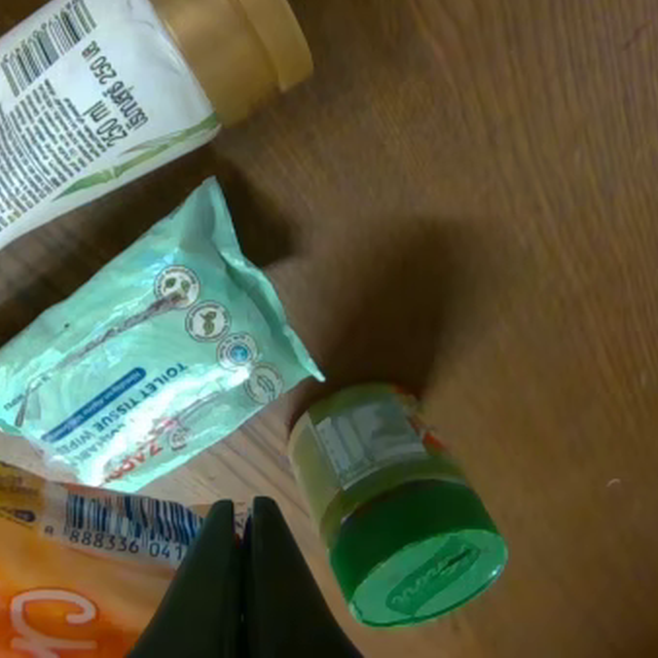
1. What is the longest measurement of the jar located at (396, 514)?
(A) 40.2 centimetres (B) 20.2 centimetres (C) 5.1 centimetres (D) 10.2 centimetres
D
2. What does the jar located at (396, 514) measure across?
(A) 2.8 centimetres (B) 6.1 centimetres
B
3. Where along the depth axis is the jar located at (396, 514), counting from the camera?
(A) 23.5 centimetres (B) 39.9 centimetres
A
